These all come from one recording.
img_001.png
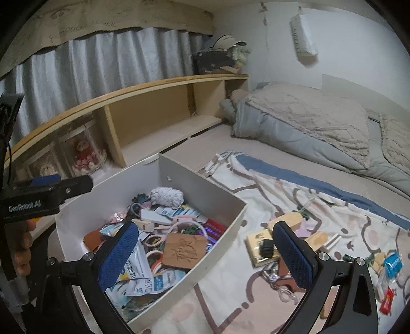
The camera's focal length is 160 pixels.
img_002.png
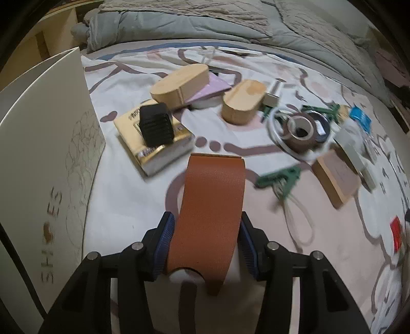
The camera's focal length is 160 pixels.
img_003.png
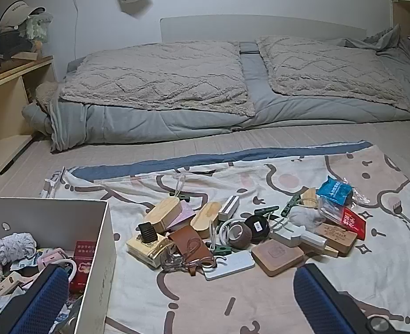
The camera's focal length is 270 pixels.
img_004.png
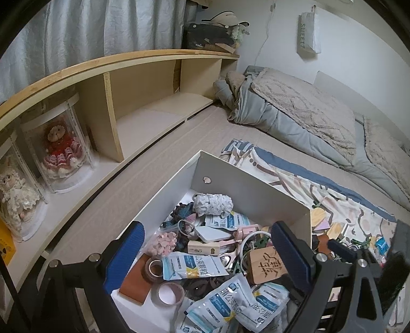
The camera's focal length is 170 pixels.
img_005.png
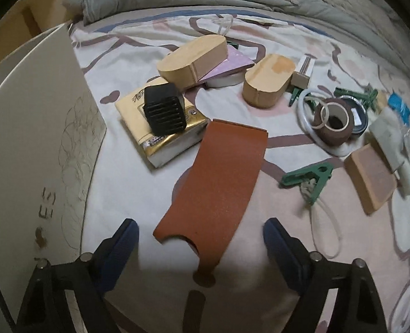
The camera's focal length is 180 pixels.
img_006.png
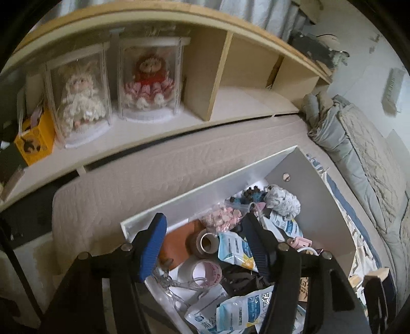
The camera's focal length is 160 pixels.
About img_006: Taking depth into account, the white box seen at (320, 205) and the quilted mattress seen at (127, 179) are 15 in apart.
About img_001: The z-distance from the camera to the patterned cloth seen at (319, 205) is 14 in.
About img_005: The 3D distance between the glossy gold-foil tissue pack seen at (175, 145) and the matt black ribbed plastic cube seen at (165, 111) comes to 1 in.
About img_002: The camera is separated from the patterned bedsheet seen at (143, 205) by 5 in.
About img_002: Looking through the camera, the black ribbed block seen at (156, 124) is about 5 in away.
